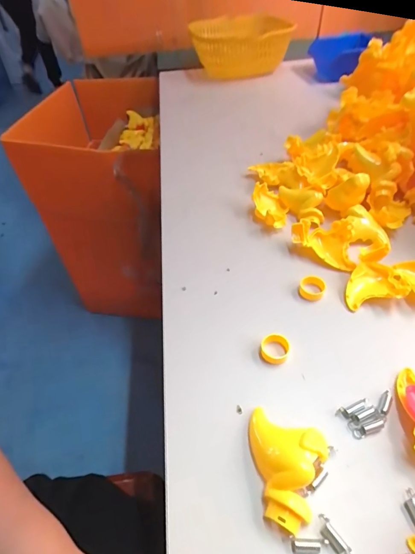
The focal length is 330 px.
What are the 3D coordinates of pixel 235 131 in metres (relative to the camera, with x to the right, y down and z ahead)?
(0.066, -0.344, 0.793)

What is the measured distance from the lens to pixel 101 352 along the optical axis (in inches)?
47.02

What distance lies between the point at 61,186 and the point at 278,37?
609 millimetres

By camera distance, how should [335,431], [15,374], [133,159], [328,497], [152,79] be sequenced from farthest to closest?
[15,374] > [152,79] > [133,159] > [335,431] > [328,497]

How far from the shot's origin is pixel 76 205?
2.838 feet

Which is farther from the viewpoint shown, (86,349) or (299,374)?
(86,349)

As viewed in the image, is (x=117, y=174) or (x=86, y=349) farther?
(x=86, y=349)

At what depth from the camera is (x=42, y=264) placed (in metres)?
1.30

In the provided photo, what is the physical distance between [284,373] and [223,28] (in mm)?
817

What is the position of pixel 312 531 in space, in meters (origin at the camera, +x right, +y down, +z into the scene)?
(0.069, 0.167, 0.219)

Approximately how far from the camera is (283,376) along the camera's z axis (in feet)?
0.96

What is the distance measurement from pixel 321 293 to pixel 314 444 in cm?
15.1

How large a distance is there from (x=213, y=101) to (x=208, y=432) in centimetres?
74.3

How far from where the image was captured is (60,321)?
1.20 metres

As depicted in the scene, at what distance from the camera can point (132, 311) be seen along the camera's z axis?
45.30 inches

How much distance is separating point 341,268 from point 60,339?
1090 mm

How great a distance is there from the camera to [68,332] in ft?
3.92

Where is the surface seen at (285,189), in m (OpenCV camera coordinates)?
(0.104, -0.116, 0.442)

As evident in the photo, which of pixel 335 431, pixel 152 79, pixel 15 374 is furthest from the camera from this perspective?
pixel 15 374

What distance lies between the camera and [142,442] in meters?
1.21

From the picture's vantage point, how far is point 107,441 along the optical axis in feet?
3.94

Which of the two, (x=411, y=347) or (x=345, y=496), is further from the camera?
(x=411, y=347)

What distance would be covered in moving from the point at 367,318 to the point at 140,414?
3.531ft
